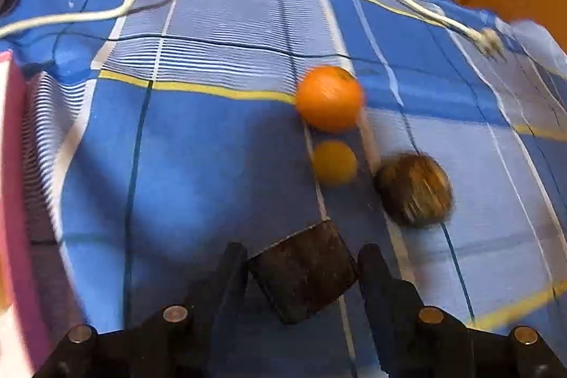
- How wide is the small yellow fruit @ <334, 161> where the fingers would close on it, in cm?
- 2.4 cm.
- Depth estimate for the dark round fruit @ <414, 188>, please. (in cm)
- 16.2 cm.
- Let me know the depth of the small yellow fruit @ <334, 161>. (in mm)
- 164 mm.
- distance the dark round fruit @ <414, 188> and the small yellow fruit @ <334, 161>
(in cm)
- 4.4 cm.
